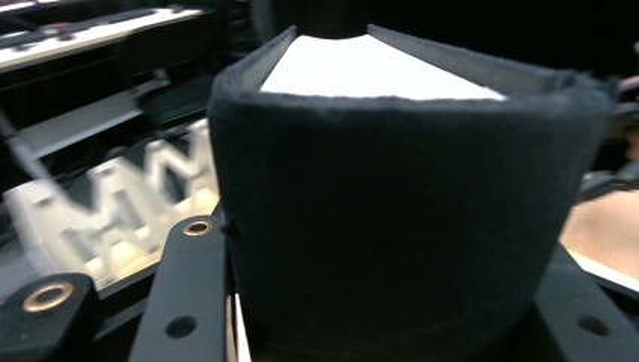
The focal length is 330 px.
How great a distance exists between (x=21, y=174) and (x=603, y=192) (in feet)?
7.052

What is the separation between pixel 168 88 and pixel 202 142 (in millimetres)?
1468

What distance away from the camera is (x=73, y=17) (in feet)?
4.968

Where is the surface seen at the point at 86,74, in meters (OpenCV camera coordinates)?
(-1.195, -0.548, 1.665)

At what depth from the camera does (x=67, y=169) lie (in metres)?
1.846

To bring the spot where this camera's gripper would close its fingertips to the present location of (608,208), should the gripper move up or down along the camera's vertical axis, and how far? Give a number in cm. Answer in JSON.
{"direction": "down", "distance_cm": 3.2}

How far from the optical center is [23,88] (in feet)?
4.895

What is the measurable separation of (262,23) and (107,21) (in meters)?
0.697

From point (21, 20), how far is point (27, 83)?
28.2cm

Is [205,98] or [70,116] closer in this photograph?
[205,98]

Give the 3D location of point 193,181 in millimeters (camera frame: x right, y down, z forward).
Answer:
(-149, 0, 387)

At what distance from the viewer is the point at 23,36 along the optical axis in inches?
50.76

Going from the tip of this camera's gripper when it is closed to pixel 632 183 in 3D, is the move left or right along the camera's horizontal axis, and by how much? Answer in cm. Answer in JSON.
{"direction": "right", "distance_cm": 24.1}

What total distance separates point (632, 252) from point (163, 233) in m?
0.510

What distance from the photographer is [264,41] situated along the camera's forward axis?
1468mm

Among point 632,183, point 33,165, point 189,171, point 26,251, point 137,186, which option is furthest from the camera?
point 33,165

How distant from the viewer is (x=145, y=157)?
1.965m

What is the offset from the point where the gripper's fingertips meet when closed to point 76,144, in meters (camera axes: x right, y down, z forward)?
(-1.398, -0.215, 1.739)

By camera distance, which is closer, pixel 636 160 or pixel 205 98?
pixel 636 160

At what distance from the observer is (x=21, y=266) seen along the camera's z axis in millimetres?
1328

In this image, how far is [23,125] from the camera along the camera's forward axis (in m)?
1.539

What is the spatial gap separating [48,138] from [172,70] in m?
0.694

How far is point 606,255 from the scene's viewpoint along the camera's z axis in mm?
349

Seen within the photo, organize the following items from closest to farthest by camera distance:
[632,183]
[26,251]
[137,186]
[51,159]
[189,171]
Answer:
[632,183] < [137,186] < [189,171] < [26,251] < [51,159]

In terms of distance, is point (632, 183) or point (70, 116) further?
point (70, 116)

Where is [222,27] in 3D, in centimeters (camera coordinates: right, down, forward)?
(-41.9, -66.2, 140.5)

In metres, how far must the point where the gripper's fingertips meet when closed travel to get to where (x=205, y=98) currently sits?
1.513
